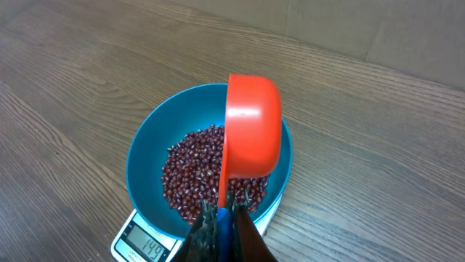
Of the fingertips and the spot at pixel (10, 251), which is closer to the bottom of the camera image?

the spot at pixel (10, 251)

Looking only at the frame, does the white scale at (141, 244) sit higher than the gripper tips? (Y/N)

N

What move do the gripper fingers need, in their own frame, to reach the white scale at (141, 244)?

left: 4.3 inches / down: 6.8 inches / forward: 5.0 inches

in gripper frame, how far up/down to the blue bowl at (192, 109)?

down: 1.1 inches

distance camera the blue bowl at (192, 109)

approx. 11.5 inches

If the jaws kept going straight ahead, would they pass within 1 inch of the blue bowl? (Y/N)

N

